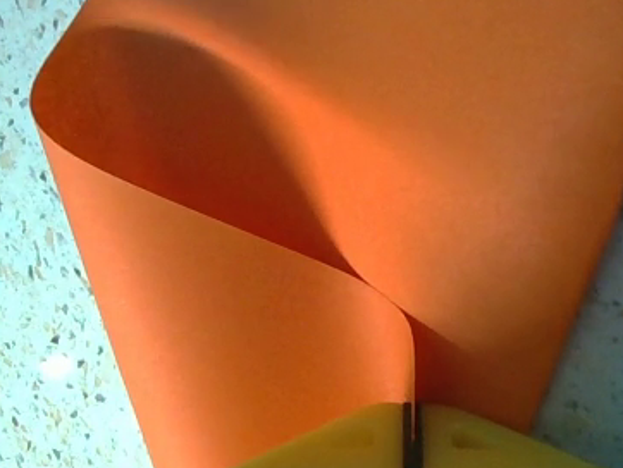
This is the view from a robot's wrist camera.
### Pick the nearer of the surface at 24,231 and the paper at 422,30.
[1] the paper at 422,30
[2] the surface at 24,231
1

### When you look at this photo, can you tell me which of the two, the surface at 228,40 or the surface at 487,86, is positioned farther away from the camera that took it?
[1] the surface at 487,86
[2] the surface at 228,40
2

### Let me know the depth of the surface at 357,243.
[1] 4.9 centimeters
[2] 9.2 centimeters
2

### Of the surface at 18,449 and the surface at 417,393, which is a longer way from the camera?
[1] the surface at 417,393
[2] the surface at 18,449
2

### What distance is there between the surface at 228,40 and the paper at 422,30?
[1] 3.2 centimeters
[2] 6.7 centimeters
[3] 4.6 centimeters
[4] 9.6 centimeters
1

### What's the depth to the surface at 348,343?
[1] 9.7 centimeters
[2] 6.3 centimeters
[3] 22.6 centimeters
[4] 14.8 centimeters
1

